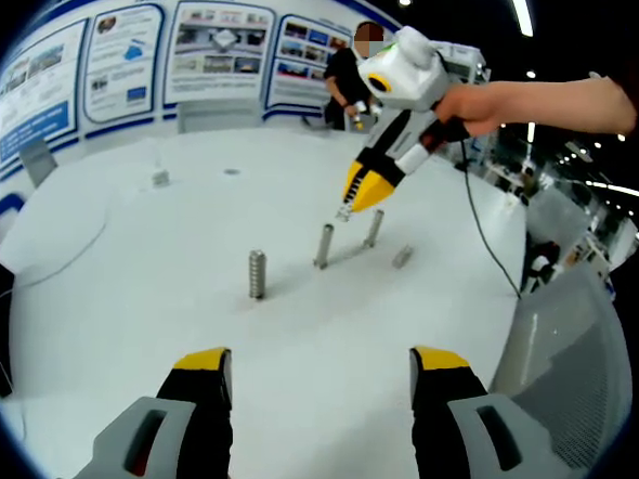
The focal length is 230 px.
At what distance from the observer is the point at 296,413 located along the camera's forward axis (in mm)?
138

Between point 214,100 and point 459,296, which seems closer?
point 459,296

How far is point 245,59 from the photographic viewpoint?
60.84 inches

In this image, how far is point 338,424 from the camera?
13.5cm

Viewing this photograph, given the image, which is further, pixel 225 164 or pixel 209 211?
pixel 225 164

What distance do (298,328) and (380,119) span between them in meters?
0.245

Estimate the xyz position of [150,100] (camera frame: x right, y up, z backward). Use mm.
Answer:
(-1398, 1166, -1252)

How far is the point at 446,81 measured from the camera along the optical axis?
6.33 inches

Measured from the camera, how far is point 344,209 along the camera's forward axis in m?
0.248

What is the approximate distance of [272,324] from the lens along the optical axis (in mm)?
204

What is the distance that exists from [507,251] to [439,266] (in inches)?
11.81

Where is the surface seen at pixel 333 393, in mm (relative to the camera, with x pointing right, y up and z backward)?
(11, -125, -157)

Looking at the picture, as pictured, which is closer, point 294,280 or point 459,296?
point 294,280

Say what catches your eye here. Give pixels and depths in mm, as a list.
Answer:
- loose spring [402, 256]: 314 mm

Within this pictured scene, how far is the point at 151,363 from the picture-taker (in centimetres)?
13.7

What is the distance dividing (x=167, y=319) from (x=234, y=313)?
0.070m

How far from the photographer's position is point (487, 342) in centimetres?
21.3

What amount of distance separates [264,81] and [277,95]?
0.718 ft
